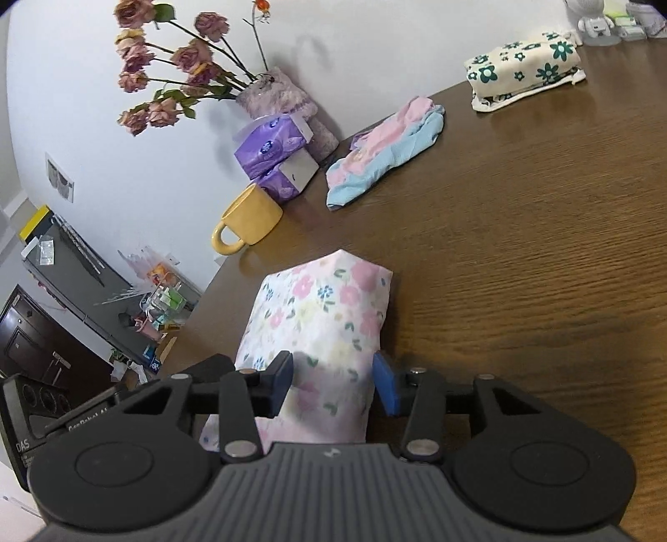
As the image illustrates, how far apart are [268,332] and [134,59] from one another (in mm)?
600

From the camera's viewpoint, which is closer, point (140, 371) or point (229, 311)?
point (229, 311)

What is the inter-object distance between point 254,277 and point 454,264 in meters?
0.316

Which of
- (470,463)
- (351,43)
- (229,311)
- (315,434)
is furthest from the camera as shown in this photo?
(351,43)

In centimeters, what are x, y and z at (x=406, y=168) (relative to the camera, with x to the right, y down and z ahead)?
(9.2, -14.2, 36.4)

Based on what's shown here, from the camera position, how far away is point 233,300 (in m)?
0.446

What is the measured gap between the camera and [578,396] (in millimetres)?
102

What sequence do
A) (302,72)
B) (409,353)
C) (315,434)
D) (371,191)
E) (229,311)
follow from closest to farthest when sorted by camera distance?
1. (315,434)
2. (409,353)
3. (371,191)
4. (229,311)
5. (302,72)

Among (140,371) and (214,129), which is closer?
(214,129)

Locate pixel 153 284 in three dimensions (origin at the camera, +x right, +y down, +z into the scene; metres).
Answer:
(-1.151, 0.014, 1.758)

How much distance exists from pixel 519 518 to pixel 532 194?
0.231 meters

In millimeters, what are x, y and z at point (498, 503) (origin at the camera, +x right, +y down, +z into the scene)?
(29, 38, 38)

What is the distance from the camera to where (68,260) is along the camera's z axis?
2000mm

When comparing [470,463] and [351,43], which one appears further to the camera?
[351,43]

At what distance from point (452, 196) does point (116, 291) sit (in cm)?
290.4

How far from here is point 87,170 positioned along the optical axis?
123.3cm

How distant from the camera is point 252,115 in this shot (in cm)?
60.0

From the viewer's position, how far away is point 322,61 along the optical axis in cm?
56.2

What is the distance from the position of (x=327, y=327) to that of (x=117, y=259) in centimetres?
256.3

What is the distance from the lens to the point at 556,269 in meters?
0.151

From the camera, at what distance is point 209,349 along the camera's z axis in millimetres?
394

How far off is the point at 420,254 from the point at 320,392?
0.148 meters

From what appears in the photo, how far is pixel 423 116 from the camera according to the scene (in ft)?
1.327
